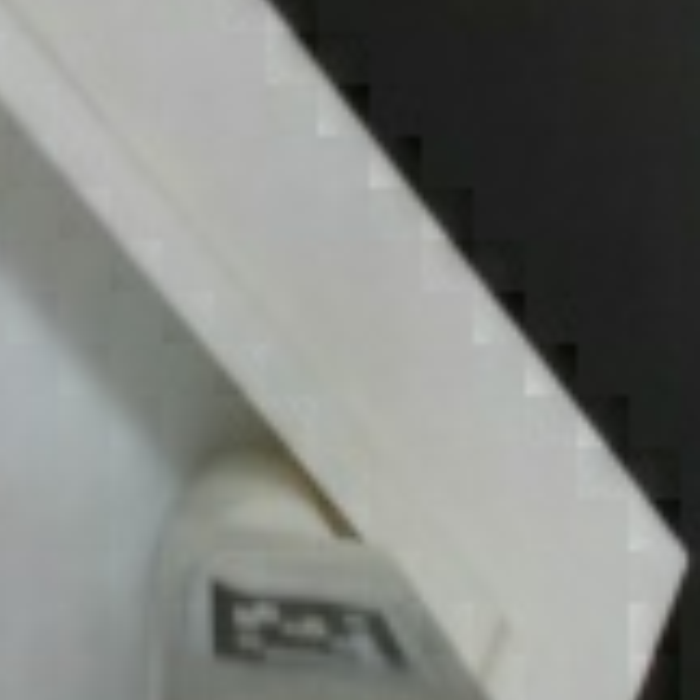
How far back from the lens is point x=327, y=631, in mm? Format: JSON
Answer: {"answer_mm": 109}
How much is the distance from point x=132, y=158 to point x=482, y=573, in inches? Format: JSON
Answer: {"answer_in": 2.4}
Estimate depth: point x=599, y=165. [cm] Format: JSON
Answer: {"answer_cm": 17.9}
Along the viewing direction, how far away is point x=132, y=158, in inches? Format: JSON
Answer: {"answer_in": 5.4}
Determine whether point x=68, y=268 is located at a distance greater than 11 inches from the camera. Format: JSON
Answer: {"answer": false}
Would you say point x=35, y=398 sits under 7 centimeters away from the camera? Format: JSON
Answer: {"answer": false}
